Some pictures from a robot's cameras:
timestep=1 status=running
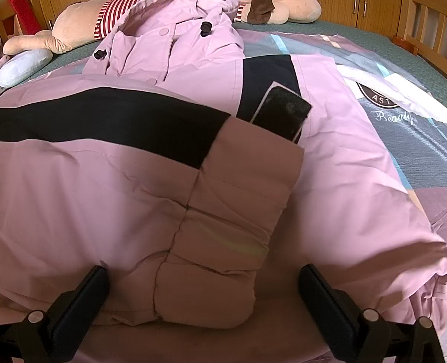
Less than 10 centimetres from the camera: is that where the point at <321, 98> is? Nope.
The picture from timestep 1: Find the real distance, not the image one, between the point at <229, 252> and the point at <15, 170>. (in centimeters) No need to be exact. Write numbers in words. Fourteen centimetres.
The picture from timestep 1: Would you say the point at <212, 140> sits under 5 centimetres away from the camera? Nope.
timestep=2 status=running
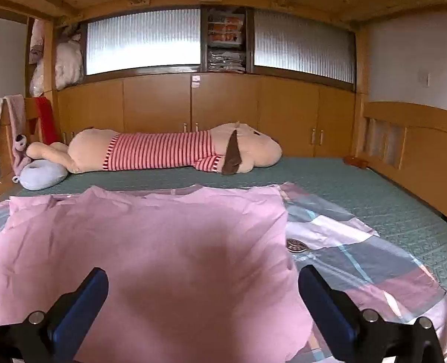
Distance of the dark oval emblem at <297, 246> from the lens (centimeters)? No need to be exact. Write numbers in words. Forty-five centimetres.
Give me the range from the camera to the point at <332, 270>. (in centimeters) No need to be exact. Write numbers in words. Thirty-eight centimetres.
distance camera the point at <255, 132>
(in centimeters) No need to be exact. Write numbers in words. Ninety-nine centimetres.
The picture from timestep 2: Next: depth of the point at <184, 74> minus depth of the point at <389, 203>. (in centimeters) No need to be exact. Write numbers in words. Thirty-eight centimetres.
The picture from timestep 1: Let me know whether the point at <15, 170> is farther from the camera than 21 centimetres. Nope.
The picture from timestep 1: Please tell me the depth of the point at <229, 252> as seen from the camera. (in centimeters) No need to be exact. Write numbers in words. Ten centimetres.
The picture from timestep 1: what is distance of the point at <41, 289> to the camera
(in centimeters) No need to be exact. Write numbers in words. Eight centimetres.
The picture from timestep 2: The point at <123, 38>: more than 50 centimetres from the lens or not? Yep.
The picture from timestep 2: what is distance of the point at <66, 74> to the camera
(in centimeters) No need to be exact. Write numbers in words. Ninety-eight centimetres.
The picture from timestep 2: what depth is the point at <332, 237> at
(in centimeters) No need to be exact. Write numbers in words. Forty-eight centimetres.
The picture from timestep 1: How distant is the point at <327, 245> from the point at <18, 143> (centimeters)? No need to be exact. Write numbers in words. Twenty centimetres.
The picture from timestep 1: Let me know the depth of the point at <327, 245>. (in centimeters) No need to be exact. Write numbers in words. Eleven centimetres.
